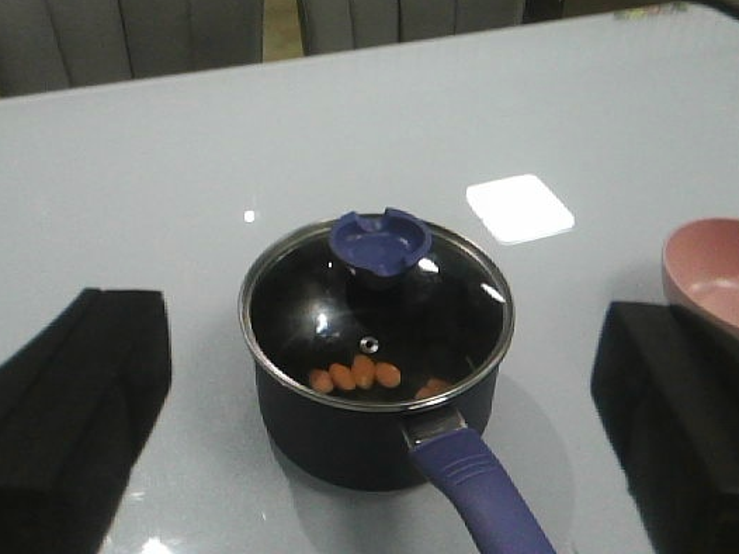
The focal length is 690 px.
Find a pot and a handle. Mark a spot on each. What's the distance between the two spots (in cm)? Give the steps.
Pot: pixel (380, 321), depth ≈ 40.2 cm
Handle: pixel (457, 461), depth ≈ 33.8 cm
Difference in the image plane ≈ 6.7 cm
Depth difference = 40.2 − 33.8 = 6.4 cm
Distance = √(difference in the image plane² + depth difference²) = √(6.7² + 6.4²) = 9.3 cm
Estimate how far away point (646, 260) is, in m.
0.600
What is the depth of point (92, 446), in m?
0.076
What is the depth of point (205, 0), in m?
1.250
